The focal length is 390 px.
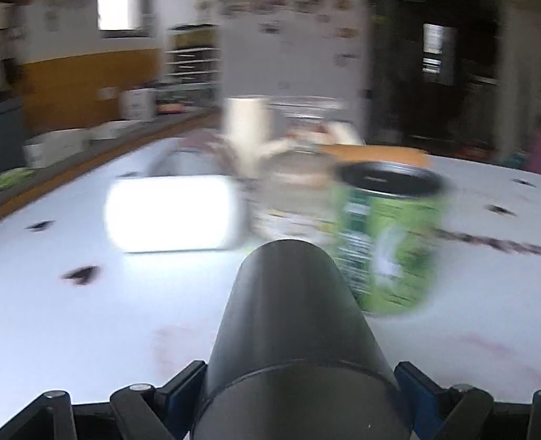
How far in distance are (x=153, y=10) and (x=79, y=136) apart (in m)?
1.71

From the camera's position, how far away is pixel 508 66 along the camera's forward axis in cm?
227.9

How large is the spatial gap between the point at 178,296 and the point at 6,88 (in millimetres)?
2043

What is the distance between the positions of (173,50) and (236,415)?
10.309ft

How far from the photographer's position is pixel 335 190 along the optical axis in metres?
0.23

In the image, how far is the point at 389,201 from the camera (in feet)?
0.68

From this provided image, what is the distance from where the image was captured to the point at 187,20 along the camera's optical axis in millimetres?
2853

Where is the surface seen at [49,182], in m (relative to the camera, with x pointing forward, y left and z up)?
(1.458, 0.921, 0.187)

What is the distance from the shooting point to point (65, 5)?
1978 mm

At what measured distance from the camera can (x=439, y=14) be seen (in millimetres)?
3653

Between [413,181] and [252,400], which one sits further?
[413,181]

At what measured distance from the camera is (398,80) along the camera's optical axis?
400.2 cm

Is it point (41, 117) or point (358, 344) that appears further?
point (41, 117)

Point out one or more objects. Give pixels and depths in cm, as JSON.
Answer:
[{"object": "black cup", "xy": [293, 346], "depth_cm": 10.3}]

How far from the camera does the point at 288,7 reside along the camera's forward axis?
8.546 ft

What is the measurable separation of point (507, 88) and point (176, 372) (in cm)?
294.0

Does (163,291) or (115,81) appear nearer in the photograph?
(163,291)

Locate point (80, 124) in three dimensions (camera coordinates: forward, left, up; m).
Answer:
(2.299, 1.225, 0.652)
